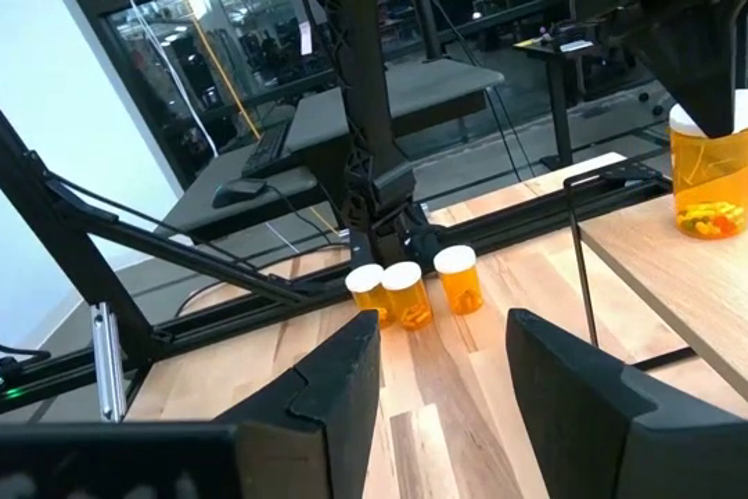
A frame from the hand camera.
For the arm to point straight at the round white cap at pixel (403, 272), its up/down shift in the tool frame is 15 centimeters down.
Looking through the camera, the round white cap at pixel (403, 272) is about 50 centimeters away.
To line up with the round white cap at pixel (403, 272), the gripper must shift left.
